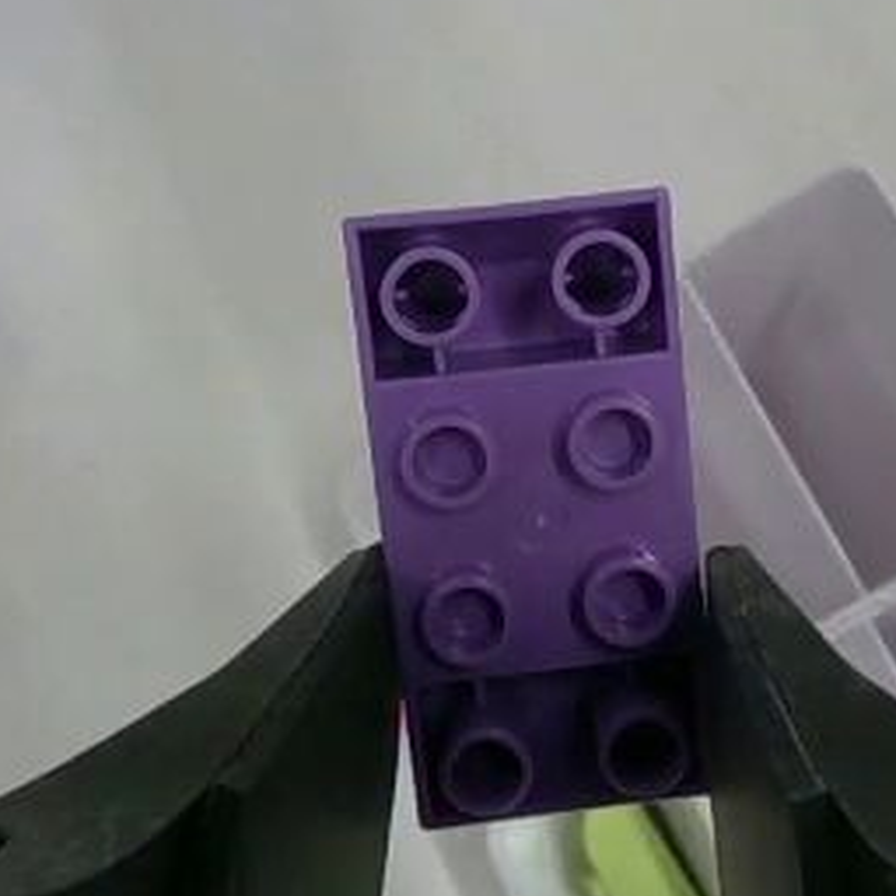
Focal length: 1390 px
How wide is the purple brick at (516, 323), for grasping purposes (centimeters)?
About 3.0 cm

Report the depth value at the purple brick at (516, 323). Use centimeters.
About 14.0 cm

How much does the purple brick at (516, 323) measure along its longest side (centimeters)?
About 6.2 cm

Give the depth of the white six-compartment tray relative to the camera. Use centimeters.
About 39.4 cm

